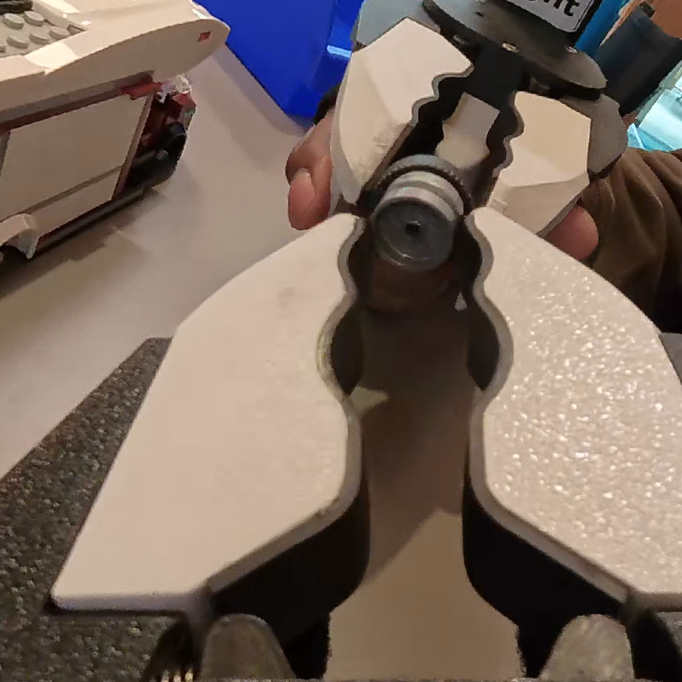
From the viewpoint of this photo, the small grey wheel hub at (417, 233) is 135 millimeters away.
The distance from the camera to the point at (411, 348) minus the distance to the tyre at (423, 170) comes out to 158 millimeters.
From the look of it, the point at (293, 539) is 71 millimeters from the camera.
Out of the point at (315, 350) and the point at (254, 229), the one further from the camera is the point at (254, 229).
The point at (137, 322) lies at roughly 238 millimeters from the camera.
